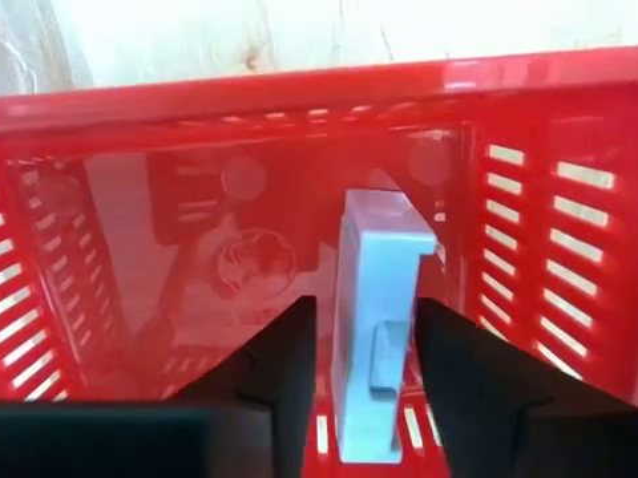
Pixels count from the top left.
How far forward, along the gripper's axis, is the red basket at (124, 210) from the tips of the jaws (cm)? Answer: 1.9 centimeters
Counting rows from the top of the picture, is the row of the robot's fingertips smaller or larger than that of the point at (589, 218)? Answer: larger
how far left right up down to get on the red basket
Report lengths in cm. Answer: left 6.7 centimeters, up 2.2 centimeters
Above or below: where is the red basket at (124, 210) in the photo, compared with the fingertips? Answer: above
